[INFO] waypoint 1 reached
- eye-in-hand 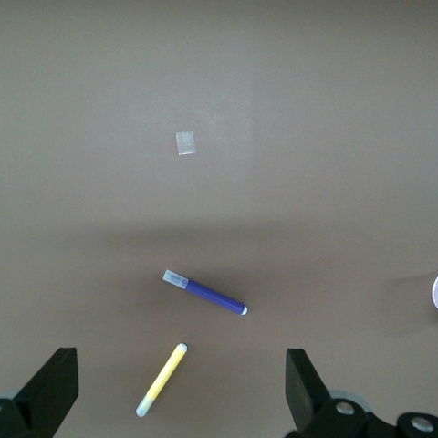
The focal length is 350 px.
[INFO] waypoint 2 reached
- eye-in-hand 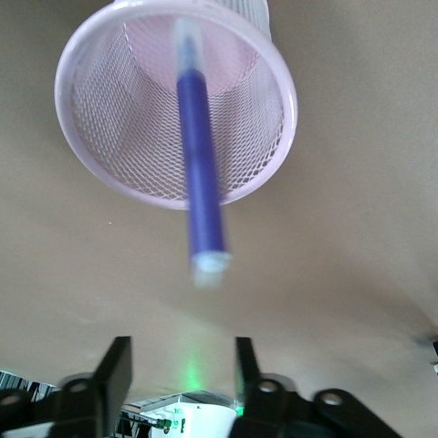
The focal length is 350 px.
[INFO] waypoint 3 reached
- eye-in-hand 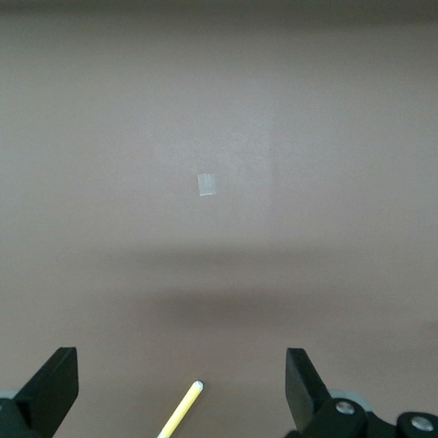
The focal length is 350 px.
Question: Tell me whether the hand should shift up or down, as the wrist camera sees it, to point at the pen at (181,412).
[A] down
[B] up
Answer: [A]

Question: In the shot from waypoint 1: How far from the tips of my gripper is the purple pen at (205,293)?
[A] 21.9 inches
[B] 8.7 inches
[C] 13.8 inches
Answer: [C]

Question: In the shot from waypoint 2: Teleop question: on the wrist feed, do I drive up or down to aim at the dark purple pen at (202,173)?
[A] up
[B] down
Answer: [A]

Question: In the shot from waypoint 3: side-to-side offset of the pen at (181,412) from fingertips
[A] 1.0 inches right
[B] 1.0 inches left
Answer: [B]

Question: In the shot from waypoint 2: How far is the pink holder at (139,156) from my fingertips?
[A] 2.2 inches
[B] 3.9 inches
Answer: [B]

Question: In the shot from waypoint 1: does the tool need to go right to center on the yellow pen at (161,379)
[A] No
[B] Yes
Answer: [A]

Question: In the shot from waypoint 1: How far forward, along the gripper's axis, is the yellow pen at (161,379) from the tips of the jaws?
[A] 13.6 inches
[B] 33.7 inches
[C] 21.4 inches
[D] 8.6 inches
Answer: [A]

